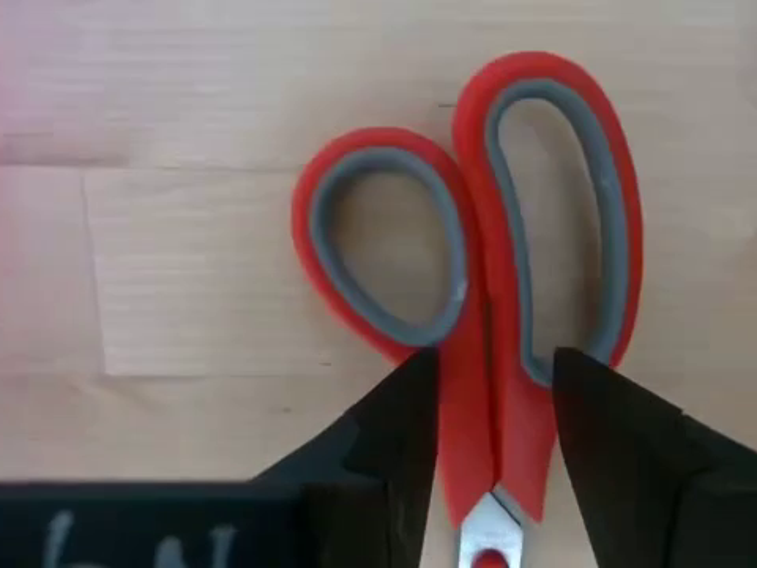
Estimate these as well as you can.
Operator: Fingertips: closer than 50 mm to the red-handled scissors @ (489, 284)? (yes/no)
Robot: Yes
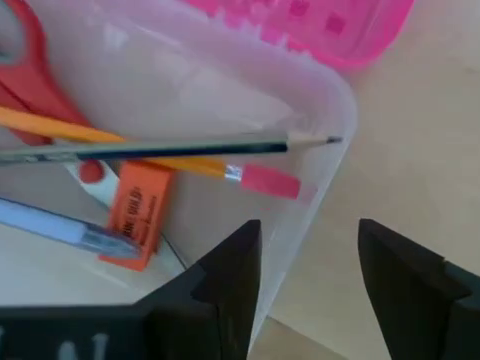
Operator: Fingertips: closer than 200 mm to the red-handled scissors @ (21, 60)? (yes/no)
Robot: Yes
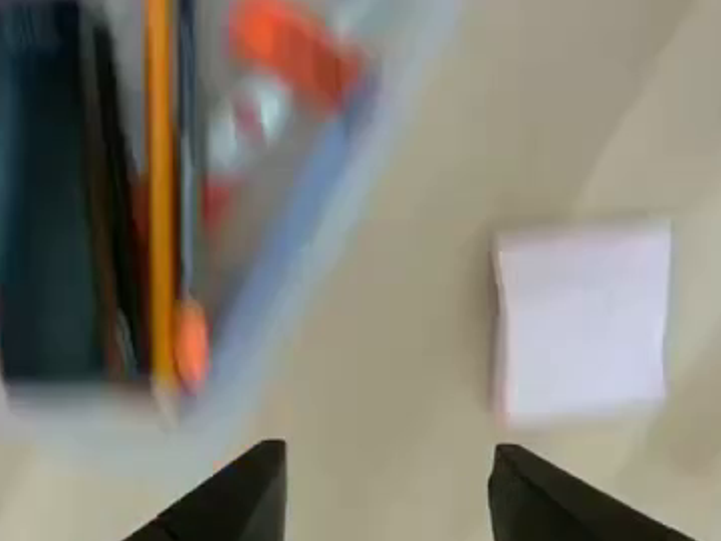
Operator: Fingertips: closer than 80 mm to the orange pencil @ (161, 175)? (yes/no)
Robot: No
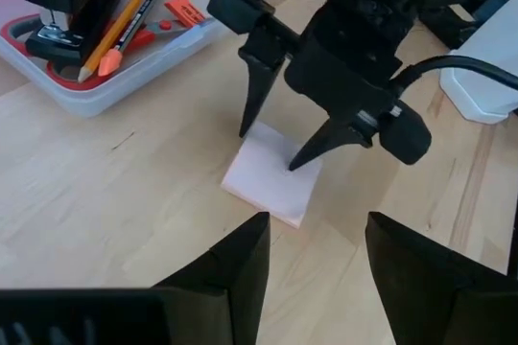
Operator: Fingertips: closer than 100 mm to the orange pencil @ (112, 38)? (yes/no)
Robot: No
